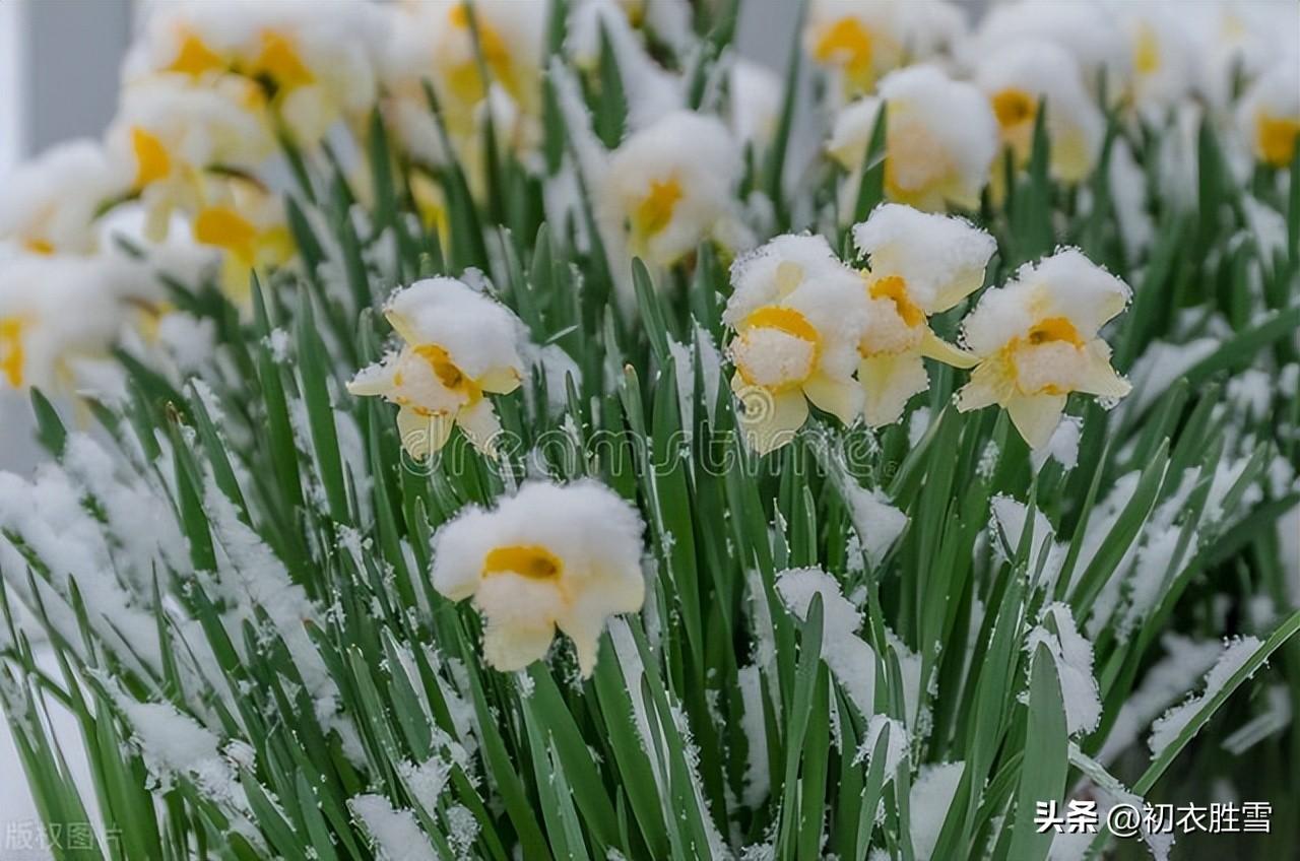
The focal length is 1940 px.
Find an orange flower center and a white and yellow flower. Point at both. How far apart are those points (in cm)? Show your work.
Orange flower center: at (524, 563), depth ≈ 48.8 cm
White and yellow flower: at (910, 300), depth ≈ 51.1 cm
Difference in the image plane ≈ 12.1 cm
Depth difference = 51.1 - 48.8 = 2.3 cm
Distance = sqrt(difference in the image plane^2 + depth difference^2) = sqrt(12.1^2 + 2.3^2) = 12.3 cm
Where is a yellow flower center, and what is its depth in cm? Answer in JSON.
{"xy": [778, 367], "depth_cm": 50.3}
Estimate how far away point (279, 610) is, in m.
0.63
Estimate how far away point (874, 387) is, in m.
0.53
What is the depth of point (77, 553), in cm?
64.0
